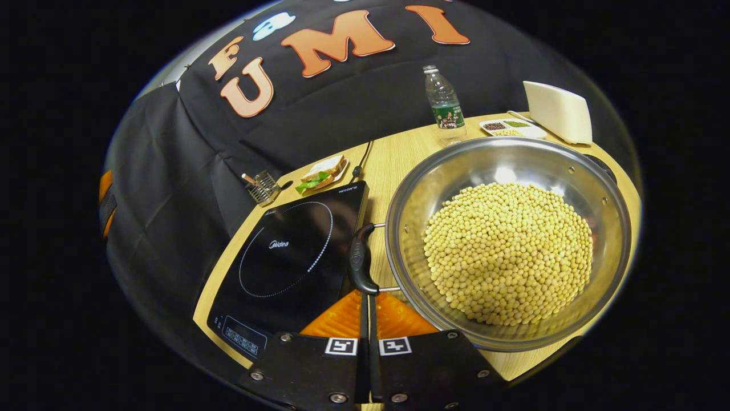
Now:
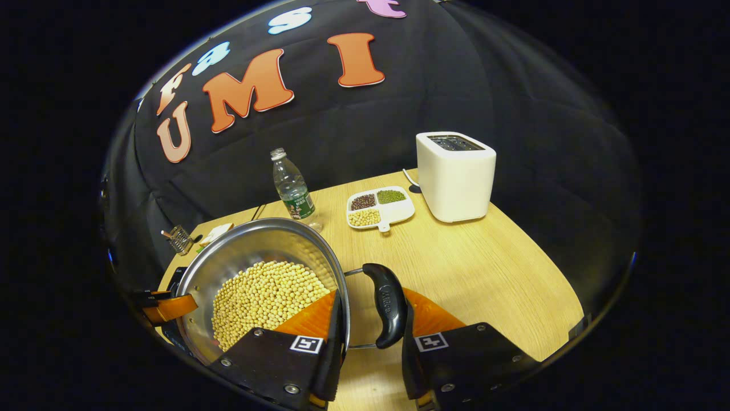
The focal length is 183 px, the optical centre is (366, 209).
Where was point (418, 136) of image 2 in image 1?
[525, 81]
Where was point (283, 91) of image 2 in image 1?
[382, 41]
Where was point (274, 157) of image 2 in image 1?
[426, 72]
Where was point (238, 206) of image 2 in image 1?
[334, 148]
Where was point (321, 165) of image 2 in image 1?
hidden
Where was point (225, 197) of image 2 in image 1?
[318, 143]
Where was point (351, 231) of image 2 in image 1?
hidden
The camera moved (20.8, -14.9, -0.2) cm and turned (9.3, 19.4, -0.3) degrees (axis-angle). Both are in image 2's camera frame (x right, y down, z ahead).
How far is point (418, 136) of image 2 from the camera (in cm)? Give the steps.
Match in image 1: (525, 81)
Lens distortion: too large to triangulate
Estimated depth ≈ 40.2 cm
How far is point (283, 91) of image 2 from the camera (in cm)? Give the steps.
Match in image 1: (382, 41)
Lens distortion: too large to triangulate
Estimated depth ≈ 45.6 cm
